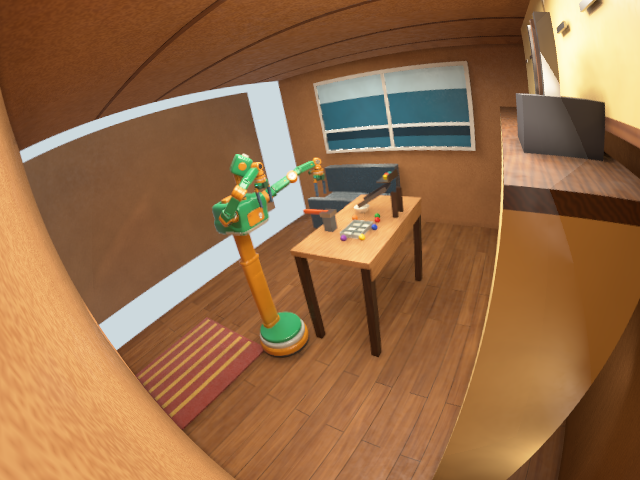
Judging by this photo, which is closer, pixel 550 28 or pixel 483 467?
pixel 550 28

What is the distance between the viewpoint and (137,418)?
0.33 metres

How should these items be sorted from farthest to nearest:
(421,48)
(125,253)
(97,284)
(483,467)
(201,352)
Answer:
1. (125,253)
2. (97,284)
3. (421,48)
4. (201,352)
5. (483,467)

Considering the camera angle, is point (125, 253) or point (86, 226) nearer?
point (86, 226)

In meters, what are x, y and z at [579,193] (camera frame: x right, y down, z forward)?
(0.376, -0.067, 0.299)

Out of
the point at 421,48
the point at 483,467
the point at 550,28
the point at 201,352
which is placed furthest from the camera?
the point at 421,48

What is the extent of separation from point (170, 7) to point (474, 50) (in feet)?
10.27

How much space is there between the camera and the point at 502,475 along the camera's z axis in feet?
2.26

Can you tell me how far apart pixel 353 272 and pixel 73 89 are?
9.778 feet

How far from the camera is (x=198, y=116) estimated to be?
395.8 centimetres

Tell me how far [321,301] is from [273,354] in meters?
0.80

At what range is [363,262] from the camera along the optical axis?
1.68 m

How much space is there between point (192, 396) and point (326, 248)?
1575mm

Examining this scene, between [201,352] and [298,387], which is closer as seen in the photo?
[298,387]

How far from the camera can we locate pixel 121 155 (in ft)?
10.11

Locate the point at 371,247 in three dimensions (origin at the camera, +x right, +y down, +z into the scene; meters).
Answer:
(0.326, 0.047, 1.820)

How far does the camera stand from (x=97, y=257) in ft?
9.75

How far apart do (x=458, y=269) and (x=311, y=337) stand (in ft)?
5.42

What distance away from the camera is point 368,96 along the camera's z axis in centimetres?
339.8

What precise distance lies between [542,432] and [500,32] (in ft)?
9.24

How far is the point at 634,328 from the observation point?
66.7 centimetres

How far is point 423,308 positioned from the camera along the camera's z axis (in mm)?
2411

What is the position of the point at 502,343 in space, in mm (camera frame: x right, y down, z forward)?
(372, 211, 486)
